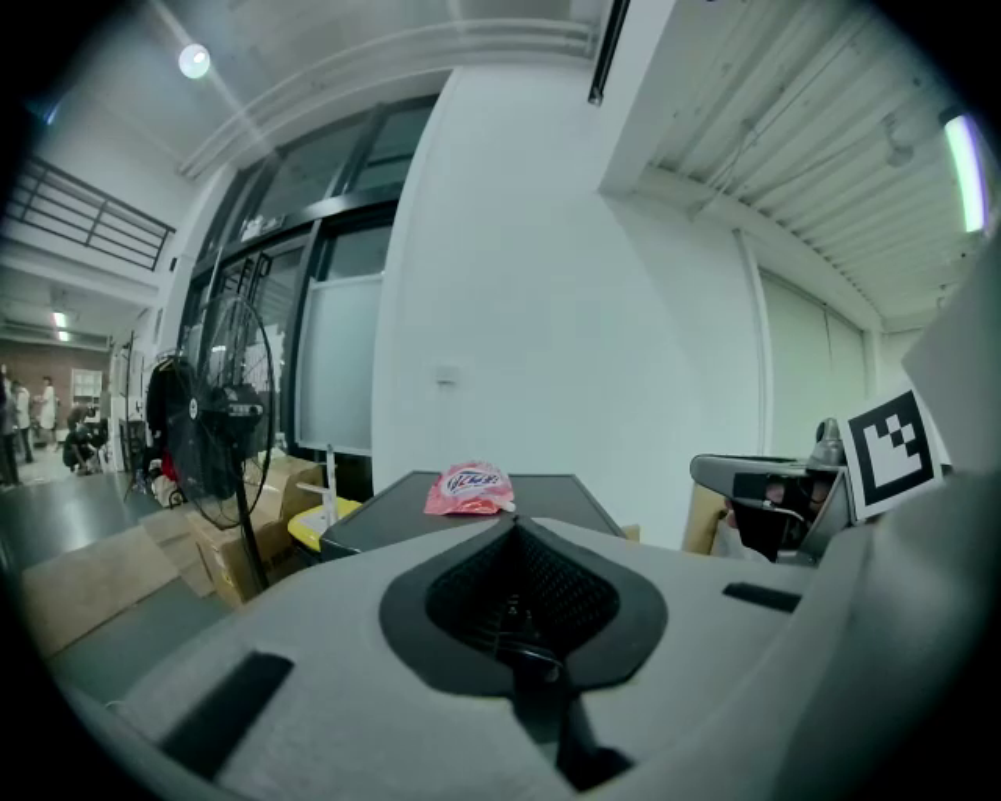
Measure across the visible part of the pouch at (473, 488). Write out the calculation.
Real span: about 22.0 cm
Opposite edges: (430, 488), (512, 488)
Span in pixels = 512 - 430 = 82 px
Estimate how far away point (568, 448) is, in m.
1.07
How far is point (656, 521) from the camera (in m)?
1.08
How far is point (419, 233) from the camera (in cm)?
107.1
